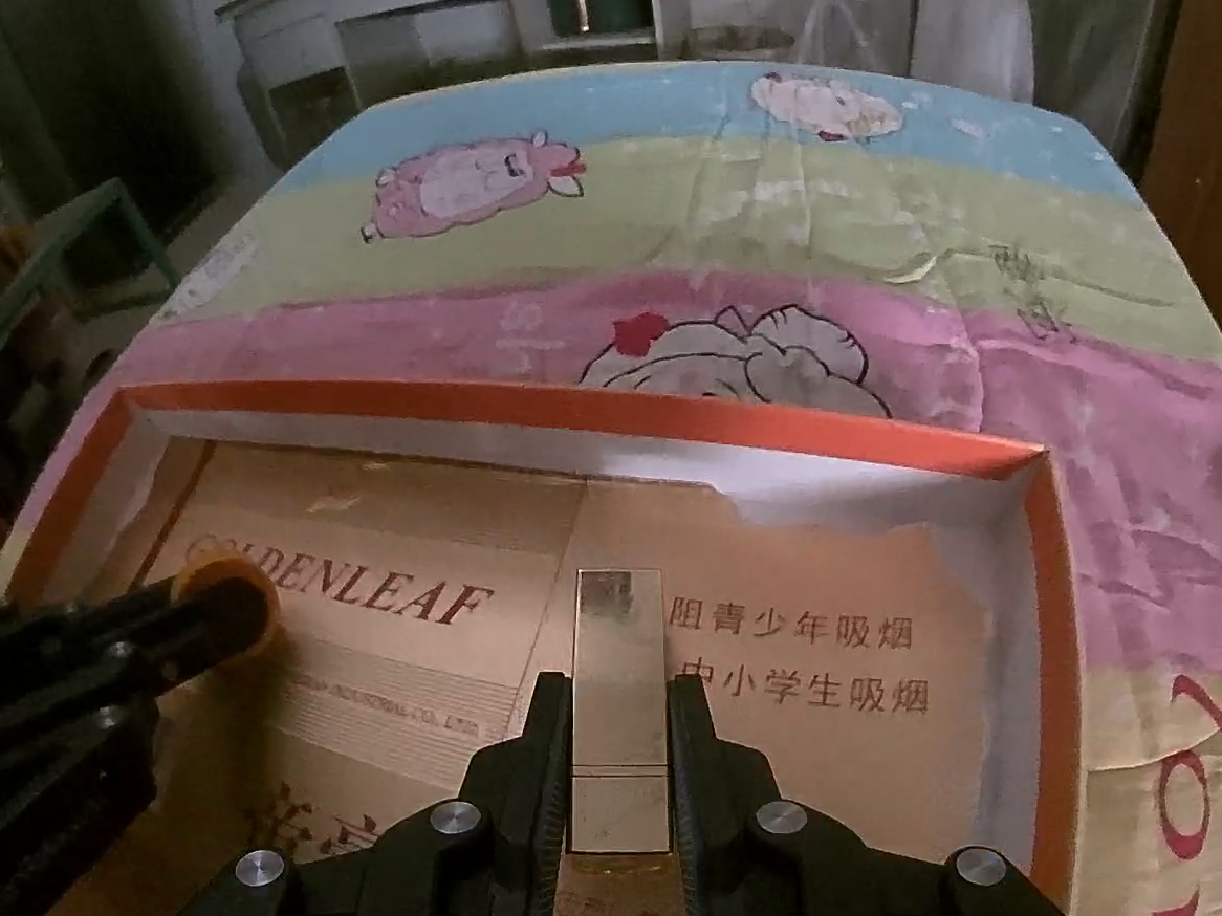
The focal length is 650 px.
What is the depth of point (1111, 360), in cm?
17.6
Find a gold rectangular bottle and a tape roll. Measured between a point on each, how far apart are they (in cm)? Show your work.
Gold rectangular bottle: at (618, 668), depth ≈ 11.9 cm
Tape roll: at (271, 624), depth ≈ 15.3 cm
Offset across the image ≈ 9.3 cm
Depth offset = 15.3 - 11.9 = 3.4 cm
Straight-line distance = √(offset across the image² + depth offset²) = √(9.3² + 3.4²) = 9.9 cm
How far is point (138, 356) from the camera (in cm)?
25.7
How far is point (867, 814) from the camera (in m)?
0.12
